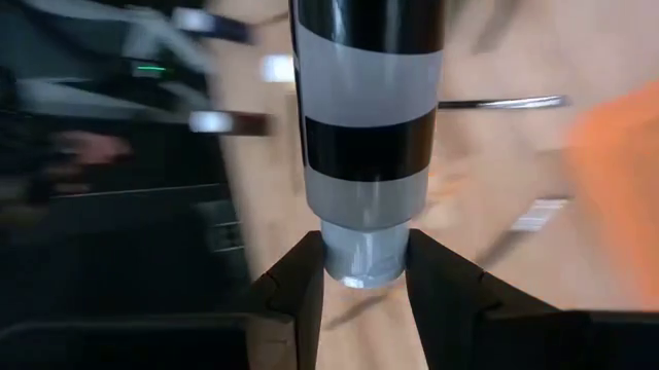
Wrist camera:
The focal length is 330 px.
The depth of point [623, 190] is 21.1 cm.
From the camera's viewpoint, the farther of point [573, 342] and point [566, 270] is point [566, 270].
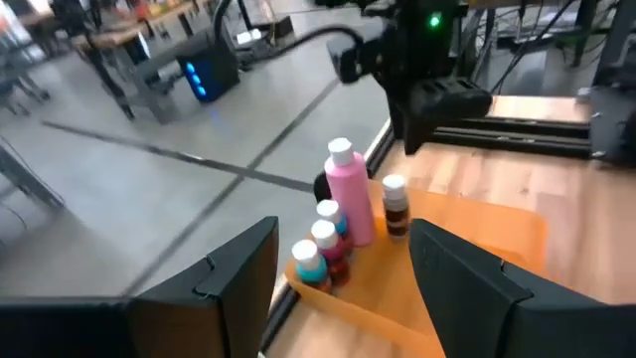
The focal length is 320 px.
The depth of point [489, 135] is 55.5 cm.
From the camera's viewpoint, the farther of point [336, 158] and point [410, 38] is point [336, 158].
